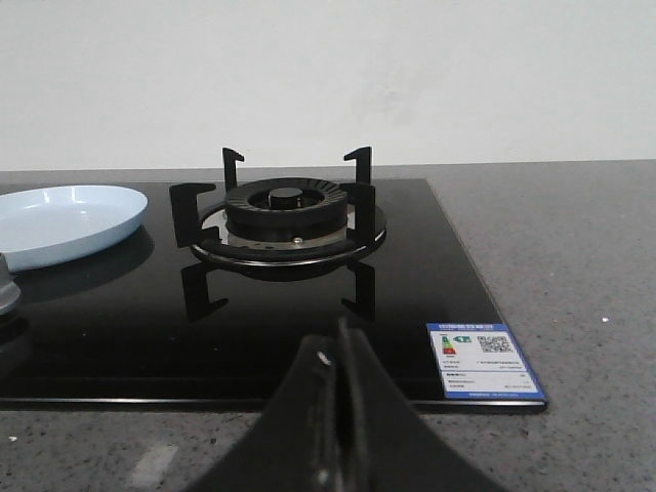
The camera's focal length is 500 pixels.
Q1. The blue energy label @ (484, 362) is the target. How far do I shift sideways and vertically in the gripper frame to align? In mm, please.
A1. right by 80 mm and down by 87 mm

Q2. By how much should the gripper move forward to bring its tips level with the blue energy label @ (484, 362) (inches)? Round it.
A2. 5 in

